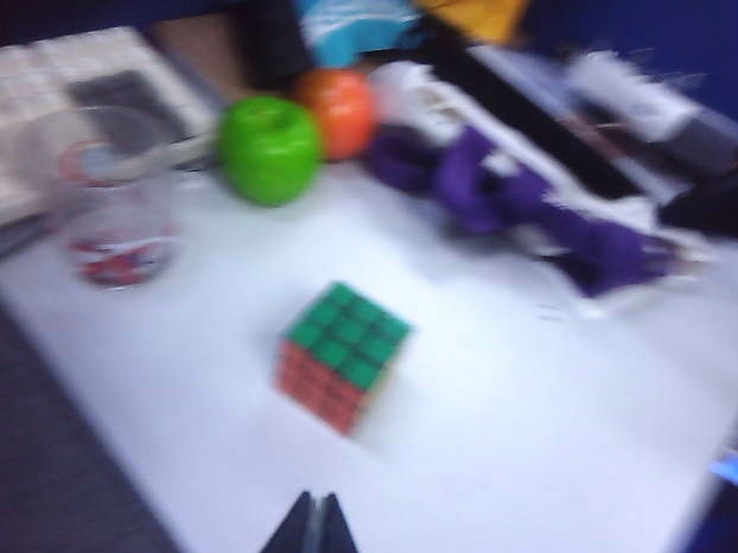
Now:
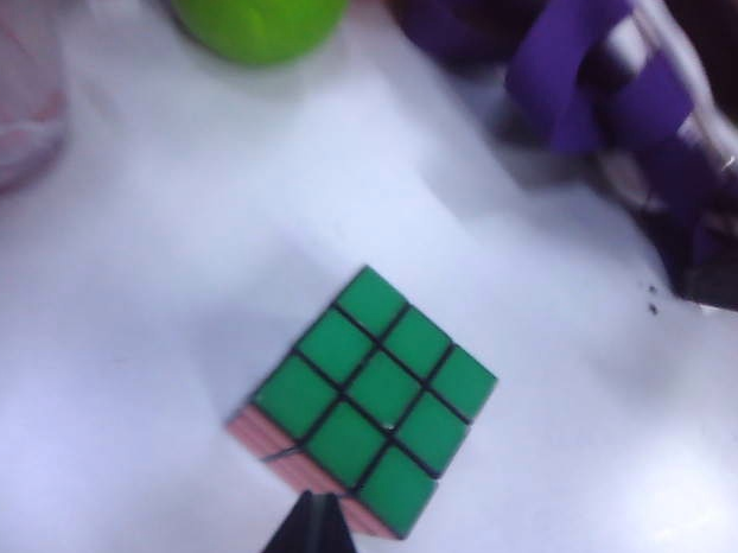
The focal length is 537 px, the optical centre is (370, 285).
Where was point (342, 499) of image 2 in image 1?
[329, 383]
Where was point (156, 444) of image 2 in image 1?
[235, 392]
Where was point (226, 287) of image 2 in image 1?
[271, 316]
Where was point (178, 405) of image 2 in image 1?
[247, 374]
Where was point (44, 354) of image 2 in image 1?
[177, 349]
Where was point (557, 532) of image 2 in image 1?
[491, 451]
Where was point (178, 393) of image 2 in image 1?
[246, 368]
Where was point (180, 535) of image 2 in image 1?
[250, 437]
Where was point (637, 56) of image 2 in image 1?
[507, 167]
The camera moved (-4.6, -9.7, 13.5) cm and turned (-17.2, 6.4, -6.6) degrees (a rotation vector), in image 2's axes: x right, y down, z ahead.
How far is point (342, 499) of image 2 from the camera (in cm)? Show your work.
Match in image 1: (329, 383)
Lens distortion: small
Without the rotation = (329, 383) rotated by (17.2, -6.4, 6.6) degrees = (266, 212)
Parallax in y = 212 − 499 = -287 px
Pixels from centre = 212 − 285 = -73 px
Depth = (focal length × move down − pixels from centre × move ahead) / parallax = (537 × (-9.7) − (-73) × 13.5) / (-287) = (-5208.9 − (-985.5)) / (-287) = -4223.4 / (-287) = 14.7 cm
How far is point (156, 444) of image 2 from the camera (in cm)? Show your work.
Match in image 1: (235, 392)
Lens distortion: small
Without the rotation = (235, 392) rotated by (17.2, -6.4, 6.6) degrees = (168, 210)
Parallax in y = 210 − 444 = -234 px
Pixels from centre = 210 − 285 = -75 px
Depth = (focal length × move down − pixels from centre × move ahead) / parallax = (537 × (-9.7) − (-75) × 13.5) / (-234) = (-5208.9 − (-1012.5)) / (-234) = -4196.4 / (-234) = 17.9 cm
